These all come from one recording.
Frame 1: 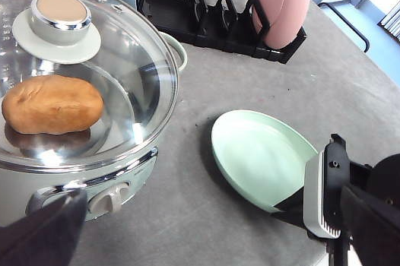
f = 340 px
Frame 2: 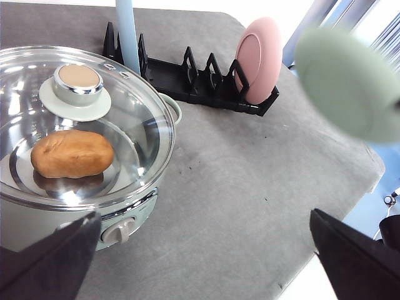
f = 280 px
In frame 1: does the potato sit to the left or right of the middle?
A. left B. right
A.
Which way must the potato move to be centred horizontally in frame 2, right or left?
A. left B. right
B.
